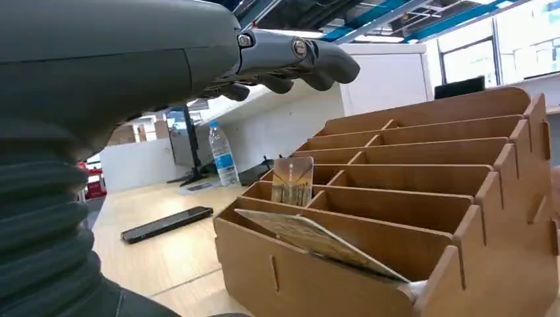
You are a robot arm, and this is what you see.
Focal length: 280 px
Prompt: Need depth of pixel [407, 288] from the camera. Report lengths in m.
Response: 0.109

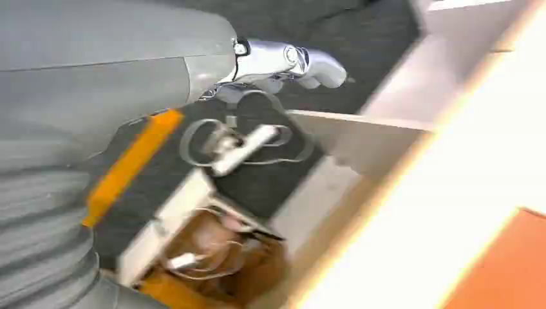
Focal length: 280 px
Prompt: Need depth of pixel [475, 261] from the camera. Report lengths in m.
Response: 0.300

